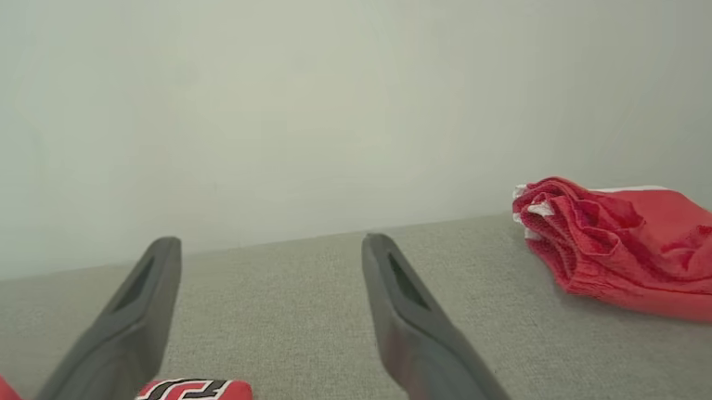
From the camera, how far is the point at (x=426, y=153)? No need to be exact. 62 cm
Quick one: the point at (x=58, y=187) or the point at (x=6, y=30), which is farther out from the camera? The point at (x=58, y=187)
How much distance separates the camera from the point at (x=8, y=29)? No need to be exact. 52 cm
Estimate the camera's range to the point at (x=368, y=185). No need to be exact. 63 cm
